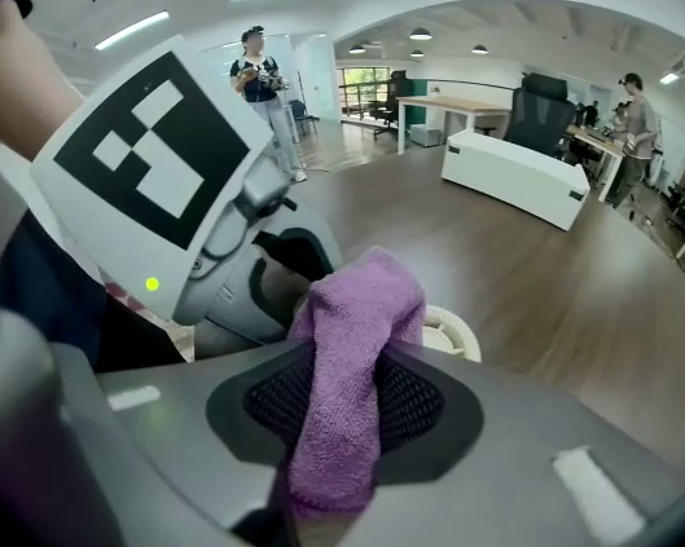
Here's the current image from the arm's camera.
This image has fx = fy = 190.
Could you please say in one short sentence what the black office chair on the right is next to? The black office chair is next to a long white box-like piece of furniture.
How far off is the spot at (456, 335) from whoever took this picture, in cm? approx. 11.9 centimetres
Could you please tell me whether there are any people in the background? Yes, there are.
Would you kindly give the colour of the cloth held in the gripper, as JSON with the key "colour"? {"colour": "purple"}
How far away from the viewer does the purple cloth at (356, 316) sit, in cm? approx. 8.9 centimetres
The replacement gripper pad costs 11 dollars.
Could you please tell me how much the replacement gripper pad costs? 11 dollars
